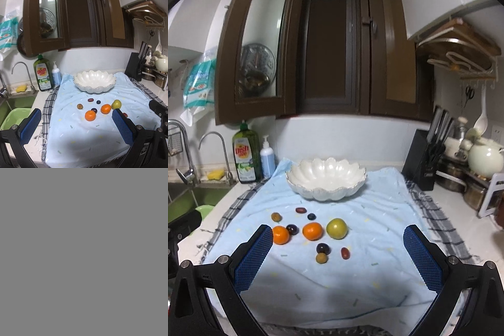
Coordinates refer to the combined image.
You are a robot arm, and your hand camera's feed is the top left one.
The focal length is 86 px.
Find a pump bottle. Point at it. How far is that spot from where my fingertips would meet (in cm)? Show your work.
Where the fingertips would meet: pixel (76, 106), depth ≈ 13.1 cm
Pump bottle: pixel (56, 74), depth ≈ 58.9 cm
Forward = object depth - fingertip depth = 58.9 - 13.1 = 45.8 cm
Right of the fingertips ≈ -14.2 cm
Down from the fingertips ≈ -10.2 cm
Straight-line distance = sqrt(forward^2 + right^2 + down^2) = sqrt(45.8^2 + (-14.2)^2 + (-10.2)^2) = 49.0 cm
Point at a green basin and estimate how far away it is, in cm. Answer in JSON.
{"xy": [15, 119], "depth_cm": 55.2}
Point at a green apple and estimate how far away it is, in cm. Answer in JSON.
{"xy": [116, 104], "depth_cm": 34.5}
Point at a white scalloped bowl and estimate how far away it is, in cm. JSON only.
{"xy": [94, 81], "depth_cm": 63.8}
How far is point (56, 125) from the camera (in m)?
0.309
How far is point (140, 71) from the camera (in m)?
0.559
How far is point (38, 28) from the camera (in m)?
0.326
